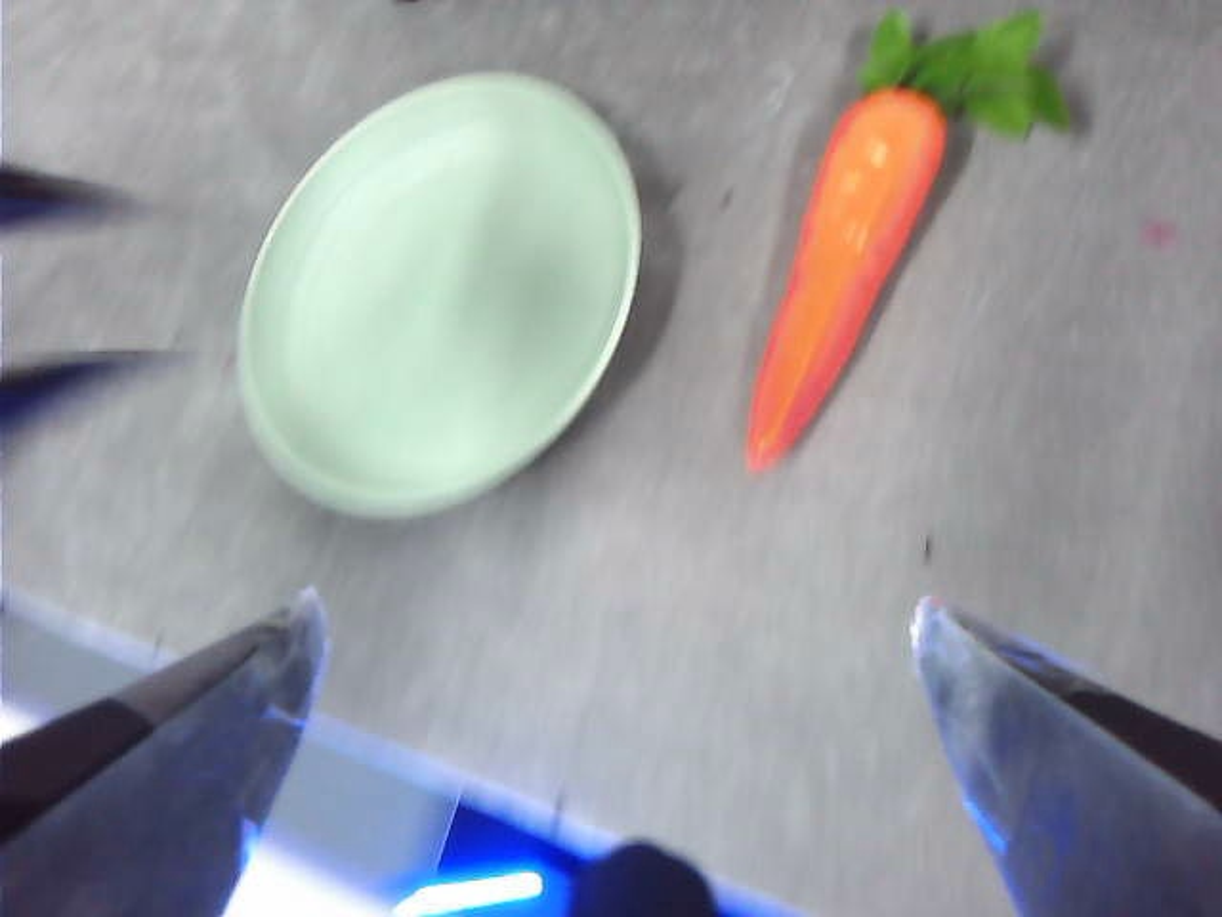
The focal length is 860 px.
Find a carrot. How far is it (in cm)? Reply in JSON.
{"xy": [881, 167], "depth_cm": 30.8}
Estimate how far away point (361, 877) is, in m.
0.35
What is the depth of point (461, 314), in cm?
39.8
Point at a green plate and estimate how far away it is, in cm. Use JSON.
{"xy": [440, 295], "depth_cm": 40.5}
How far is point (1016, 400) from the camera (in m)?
0.30
